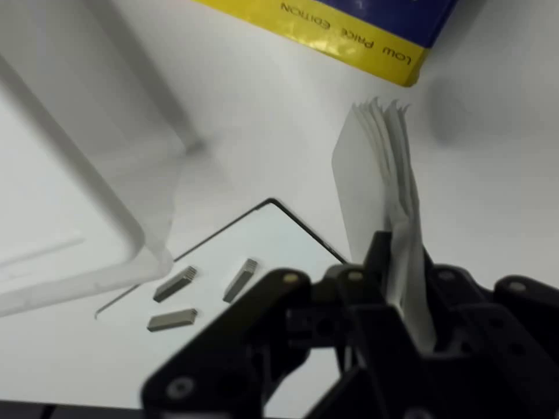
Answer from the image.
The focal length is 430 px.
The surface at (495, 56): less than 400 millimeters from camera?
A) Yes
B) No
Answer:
A
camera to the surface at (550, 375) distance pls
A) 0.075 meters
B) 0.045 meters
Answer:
A
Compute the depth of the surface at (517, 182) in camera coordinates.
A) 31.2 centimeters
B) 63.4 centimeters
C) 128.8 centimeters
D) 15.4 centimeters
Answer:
A
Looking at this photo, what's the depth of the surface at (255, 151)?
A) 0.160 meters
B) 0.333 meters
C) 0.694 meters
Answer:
B
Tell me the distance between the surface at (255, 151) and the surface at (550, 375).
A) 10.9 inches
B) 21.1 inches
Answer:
A
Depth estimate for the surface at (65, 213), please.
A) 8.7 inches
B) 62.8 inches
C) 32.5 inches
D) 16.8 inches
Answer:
A
